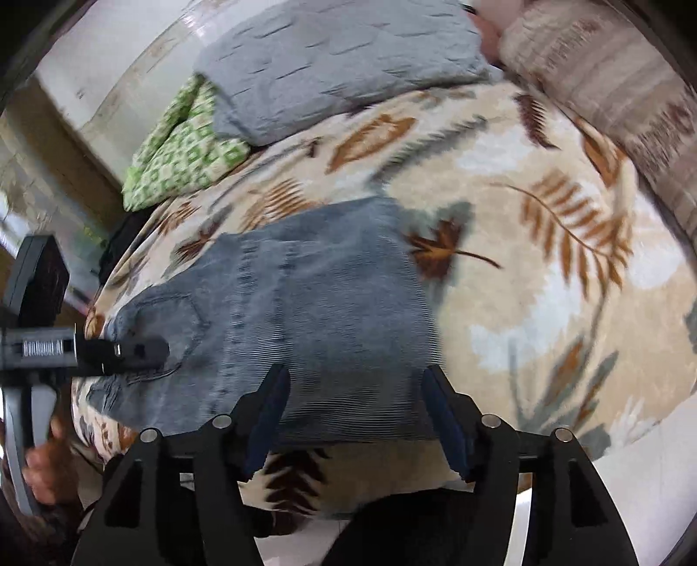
Work out how far the point at (559, 179) is from the camera's viewpoint.
19.9 cm from the camera.
Give the depth of the point at (361, 475) relative to the camera.
The point at (361, 475) sits about 15.1 cm away.
How far is the point at (292, 492) from where the picture was taken?
Roughly 16.1 cm from the viewpoint.
